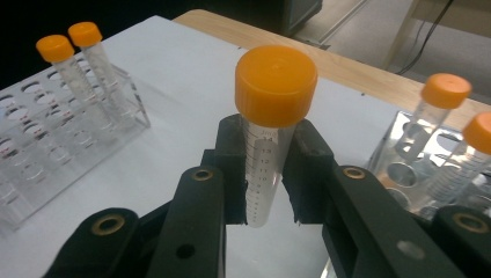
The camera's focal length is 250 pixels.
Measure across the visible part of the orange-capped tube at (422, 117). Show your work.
True size ~ 6.0 cm
Edges: (396, 151), (457, 76)
Apparent size = sqrt((457 - 396)**2 + (151 - 76)**2) = 97 px
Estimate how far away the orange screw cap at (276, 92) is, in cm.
6.2
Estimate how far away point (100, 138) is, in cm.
25.7
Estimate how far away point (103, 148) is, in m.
0.267
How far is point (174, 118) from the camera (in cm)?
30.3
